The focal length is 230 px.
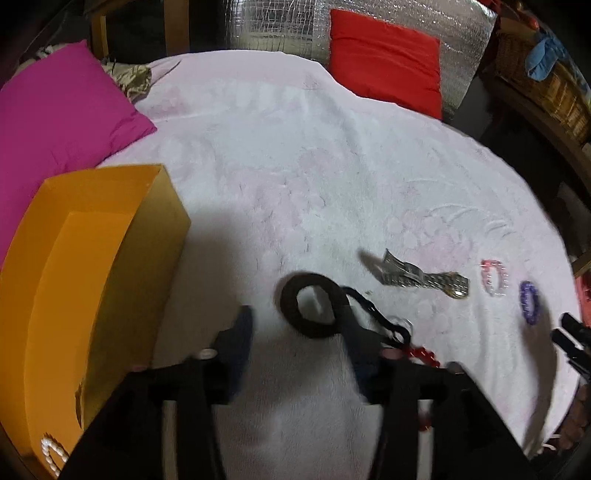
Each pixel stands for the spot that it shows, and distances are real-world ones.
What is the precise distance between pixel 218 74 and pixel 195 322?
0.451 metres

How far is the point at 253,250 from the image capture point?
170 mm

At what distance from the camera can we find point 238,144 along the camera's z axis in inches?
9.72

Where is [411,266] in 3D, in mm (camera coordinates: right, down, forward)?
(95, 10, 168)

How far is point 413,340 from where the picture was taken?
143mm

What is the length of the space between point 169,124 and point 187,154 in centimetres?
15.3

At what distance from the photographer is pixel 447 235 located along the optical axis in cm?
19.6

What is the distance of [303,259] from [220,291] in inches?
2.56

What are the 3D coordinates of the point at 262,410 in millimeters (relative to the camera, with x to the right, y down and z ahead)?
(-20, 95, 113)

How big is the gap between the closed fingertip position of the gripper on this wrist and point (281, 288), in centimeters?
3.0

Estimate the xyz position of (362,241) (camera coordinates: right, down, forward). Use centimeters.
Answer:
(5.6, -1.0, 18.4)

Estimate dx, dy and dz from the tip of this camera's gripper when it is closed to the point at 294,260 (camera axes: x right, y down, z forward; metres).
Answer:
(0.000, -0.030, 0.038)

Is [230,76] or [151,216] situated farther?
[230,76]

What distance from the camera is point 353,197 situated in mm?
210

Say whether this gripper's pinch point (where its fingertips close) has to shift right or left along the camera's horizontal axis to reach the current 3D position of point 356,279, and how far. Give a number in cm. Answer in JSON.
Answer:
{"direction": "right", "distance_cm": 4.6}

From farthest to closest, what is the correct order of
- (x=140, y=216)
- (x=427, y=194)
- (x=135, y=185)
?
1. (x=427, y=194)
2. (x=135, y=185)
3. (x=140, y=216)

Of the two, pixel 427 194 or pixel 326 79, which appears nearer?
pixel 427 194

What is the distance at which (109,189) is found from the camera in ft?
0.449

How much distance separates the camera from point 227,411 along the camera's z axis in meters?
0.110

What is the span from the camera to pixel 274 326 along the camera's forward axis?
14.2 cm

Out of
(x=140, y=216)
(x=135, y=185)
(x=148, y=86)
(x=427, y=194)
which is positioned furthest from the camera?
(x=148, y=86)

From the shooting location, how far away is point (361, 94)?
19.71 inches

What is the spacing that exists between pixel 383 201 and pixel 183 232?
0.185m

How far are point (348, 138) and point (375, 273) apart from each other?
0.199 metres

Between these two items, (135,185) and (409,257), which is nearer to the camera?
(135,185)

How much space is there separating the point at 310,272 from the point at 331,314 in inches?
1.35

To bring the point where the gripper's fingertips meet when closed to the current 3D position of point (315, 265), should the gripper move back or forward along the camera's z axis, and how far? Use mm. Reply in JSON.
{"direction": "forward", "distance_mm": 38}
